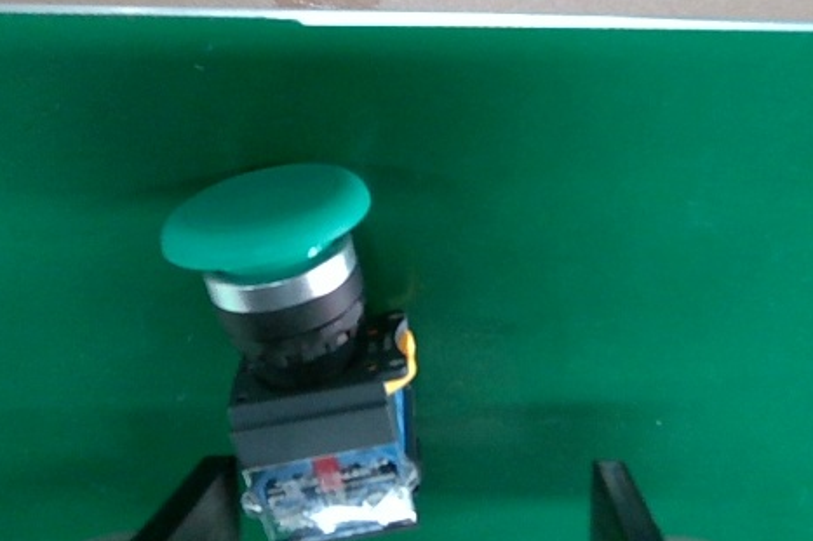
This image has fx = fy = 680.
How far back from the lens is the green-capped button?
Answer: ~5.0 in
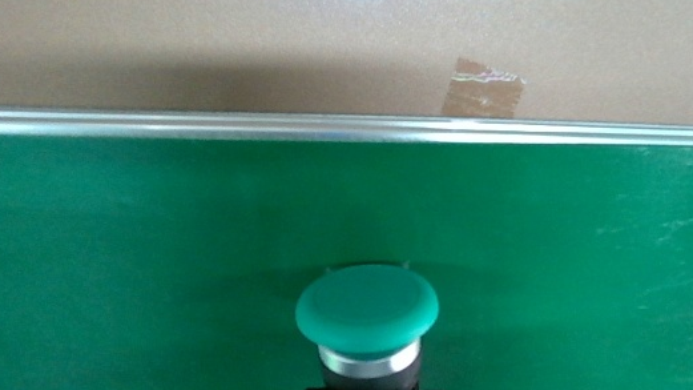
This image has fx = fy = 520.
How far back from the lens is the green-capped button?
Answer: ~5.1 in
